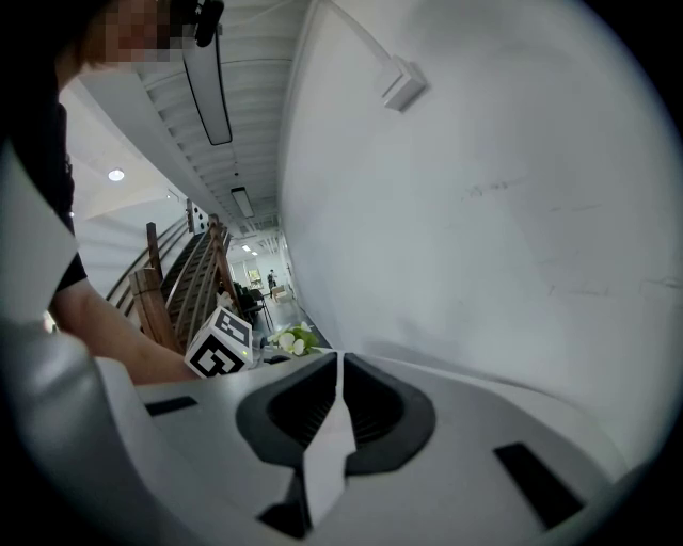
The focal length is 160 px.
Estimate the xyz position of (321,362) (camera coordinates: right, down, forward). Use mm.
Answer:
(-14, 57, 95)

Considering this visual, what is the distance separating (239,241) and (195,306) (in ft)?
11.62

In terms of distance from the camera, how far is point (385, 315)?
20.99 inches

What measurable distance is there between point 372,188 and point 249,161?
225.6 cm

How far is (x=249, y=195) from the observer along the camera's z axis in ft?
8.51

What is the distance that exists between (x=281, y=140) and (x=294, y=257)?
5.248ft

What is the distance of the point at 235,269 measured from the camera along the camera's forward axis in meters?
4.59

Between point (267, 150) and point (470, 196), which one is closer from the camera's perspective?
point (470, 196)

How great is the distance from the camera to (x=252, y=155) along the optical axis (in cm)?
162.8

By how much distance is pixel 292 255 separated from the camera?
2.52 metres

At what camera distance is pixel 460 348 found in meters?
0.28

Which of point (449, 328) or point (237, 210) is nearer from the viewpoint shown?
point (449, 328)

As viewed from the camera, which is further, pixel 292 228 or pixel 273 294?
pixel 273 294

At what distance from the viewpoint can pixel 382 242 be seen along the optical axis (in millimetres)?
451

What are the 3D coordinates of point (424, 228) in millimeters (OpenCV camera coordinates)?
(168, -91, 310)

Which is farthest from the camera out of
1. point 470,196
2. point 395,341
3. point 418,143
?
point 395,341

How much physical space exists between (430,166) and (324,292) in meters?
1.12

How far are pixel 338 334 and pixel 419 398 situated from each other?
124.5 cm

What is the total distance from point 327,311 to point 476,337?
3.988 ft

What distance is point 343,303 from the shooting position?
0.92 metres

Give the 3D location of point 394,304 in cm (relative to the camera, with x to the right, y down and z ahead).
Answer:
(15.4, 9.8, 47.4)

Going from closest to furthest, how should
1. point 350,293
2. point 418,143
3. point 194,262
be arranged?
point 418,143 < point 350,293 < point 194,262

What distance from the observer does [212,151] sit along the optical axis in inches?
50.68
